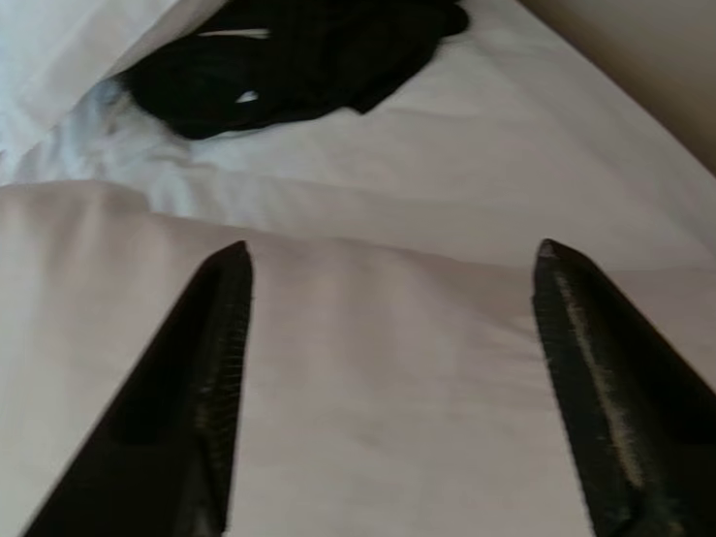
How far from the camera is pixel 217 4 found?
0.633 m

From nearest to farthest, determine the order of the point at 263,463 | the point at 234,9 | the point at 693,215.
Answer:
the point at 263,463 < the point at 693,215 < the point at 234,9

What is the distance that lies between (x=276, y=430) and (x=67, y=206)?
0.682 feet

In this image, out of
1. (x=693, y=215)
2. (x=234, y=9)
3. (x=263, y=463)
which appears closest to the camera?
(x=263, y=463)

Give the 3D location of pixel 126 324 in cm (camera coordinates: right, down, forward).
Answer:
(-10.9, 2.6, 29.1)

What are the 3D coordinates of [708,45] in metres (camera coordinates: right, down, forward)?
(0.292, -0.186, 0.526)

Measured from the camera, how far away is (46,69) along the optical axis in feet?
1.928

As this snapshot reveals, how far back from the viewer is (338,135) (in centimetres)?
61.6

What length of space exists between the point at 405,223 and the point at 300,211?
0.101 meters

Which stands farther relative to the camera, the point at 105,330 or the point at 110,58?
the point at 110,58

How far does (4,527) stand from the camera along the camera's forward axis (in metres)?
0.252

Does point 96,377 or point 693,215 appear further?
point 693,215

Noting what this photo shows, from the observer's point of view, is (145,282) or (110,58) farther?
(110,58)

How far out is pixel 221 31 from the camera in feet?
2.172

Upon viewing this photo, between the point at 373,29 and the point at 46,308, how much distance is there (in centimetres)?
45.6

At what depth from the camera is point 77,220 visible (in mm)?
358

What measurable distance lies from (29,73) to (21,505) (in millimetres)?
477

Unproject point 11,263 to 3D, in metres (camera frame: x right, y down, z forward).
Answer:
(-0.194, -0.003, 0.342)

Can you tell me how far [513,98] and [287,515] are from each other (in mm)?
469

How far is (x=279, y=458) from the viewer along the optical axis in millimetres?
253

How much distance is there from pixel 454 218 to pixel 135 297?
30.1cm

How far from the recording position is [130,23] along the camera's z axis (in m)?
0.584

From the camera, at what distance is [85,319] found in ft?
0.973
